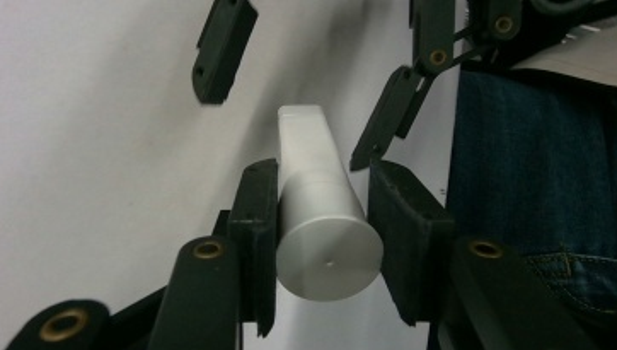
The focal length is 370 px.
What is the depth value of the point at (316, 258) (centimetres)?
The camera is separated from the point at (316, 258) by 8.1 centimeters.

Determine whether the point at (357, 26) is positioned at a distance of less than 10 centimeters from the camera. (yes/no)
No.

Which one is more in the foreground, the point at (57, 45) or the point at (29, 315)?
Depth-wise, of the point at (57, 45) and the point at (29, 315), the nearer is the point at (29, 315).

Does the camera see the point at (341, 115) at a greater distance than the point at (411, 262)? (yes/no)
Yes.

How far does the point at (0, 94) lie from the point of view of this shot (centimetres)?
From where the picture was taken, the point at (0, 94) is about 18.3 centimeters away.

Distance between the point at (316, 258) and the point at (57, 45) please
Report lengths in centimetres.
The estimated distance from the point at (57, 45) to the point at (316, 258) is 20.6 centimeters.

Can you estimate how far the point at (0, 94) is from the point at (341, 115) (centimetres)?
Straight-line distance, the point at (341, 115) to the point at (0, 94): 17.9 centimeters.

